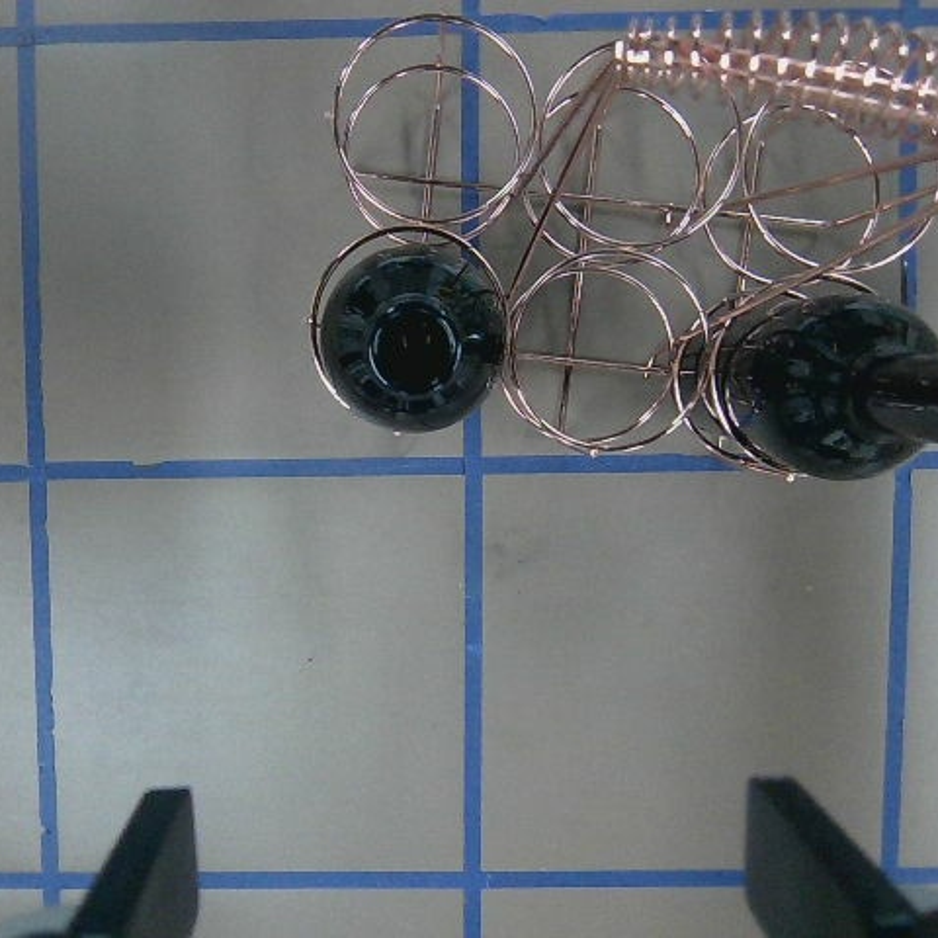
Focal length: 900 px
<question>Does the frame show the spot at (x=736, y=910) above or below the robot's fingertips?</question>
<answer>Below</answer>
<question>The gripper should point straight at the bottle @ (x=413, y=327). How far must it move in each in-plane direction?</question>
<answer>Left: 0.8 cm, up: 8.9 cm</answer>
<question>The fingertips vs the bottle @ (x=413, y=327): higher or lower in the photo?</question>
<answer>Lower</answer>
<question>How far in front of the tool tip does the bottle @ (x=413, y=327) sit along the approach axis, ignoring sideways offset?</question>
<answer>9.2 cm</answer>
